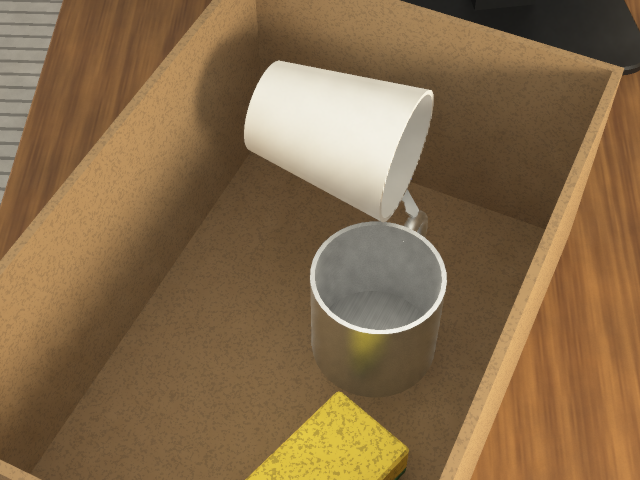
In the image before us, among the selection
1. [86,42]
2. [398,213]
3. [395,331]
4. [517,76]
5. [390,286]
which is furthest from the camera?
[86,42]

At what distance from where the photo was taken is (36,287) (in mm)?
554

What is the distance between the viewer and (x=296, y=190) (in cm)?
76.5

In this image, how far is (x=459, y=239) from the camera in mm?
736

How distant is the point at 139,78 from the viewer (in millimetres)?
843

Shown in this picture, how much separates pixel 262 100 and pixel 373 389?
0.661 ft

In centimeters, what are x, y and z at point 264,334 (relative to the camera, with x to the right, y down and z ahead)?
(-3.9, 6.6, 68.8)

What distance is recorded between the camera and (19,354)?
1.847ft

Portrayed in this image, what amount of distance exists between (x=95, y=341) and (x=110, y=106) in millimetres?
252

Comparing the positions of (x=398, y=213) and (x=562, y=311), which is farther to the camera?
(x=398, y=213)

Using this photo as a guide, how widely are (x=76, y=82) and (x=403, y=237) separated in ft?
1.157

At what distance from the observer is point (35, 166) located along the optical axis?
0.785 metres

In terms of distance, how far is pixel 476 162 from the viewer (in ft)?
2.360

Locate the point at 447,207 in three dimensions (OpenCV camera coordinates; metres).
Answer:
(0.097, -0.025, 0.754)

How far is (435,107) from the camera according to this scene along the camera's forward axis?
0.695 metres

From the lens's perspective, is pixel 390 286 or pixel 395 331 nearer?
pixel 395 331

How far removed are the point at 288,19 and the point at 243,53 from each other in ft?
0.135

